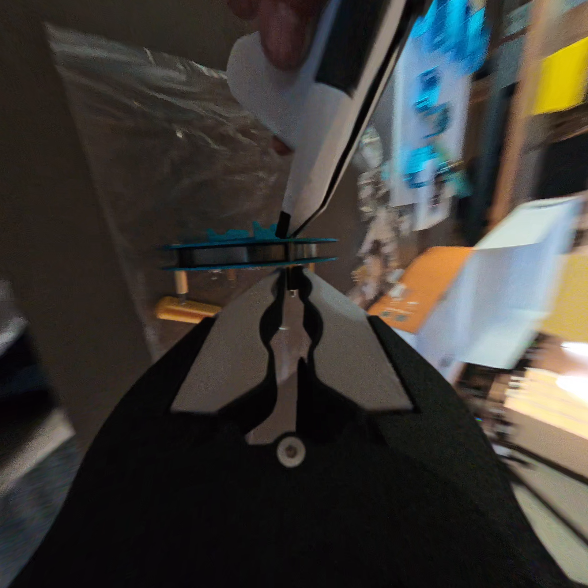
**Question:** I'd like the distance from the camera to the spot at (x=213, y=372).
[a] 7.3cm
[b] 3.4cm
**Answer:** [a] 7.3cm

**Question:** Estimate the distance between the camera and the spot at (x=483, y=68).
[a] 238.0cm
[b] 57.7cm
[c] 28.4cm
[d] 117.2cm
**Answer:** [d] 117.2cm

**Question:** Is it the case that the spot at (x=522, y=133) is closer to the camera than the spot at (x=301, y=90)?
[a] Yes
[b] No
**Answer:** [b] No

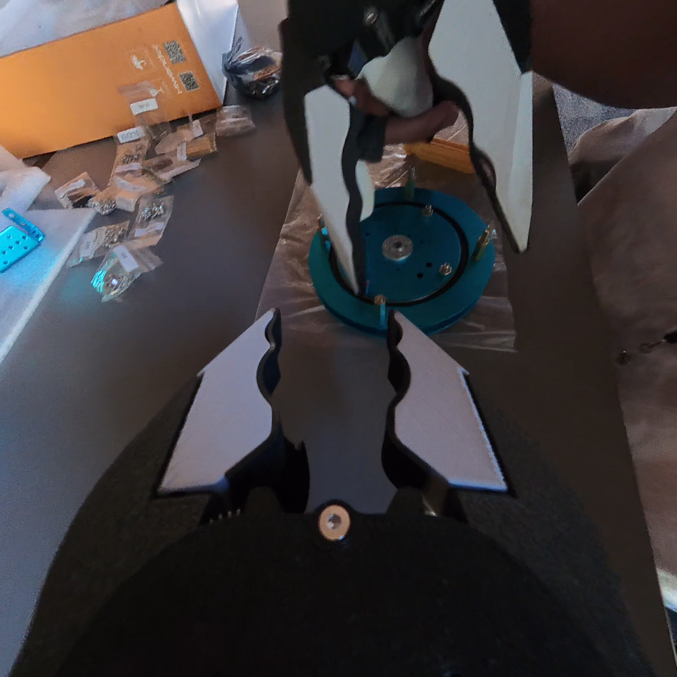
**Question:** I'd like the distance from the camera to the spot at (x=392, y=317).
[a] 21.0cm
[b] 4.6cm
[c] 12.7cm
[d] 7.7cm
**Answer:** [c] 12.7cm

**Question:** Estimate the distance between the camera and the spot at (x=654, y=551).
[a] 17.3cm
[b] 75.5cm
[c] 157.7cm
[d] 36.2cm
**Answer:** [a] 17.3cm

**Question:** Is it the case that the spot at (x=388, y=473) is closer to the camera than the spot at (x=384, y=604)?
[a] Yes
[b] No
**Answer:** [b] No

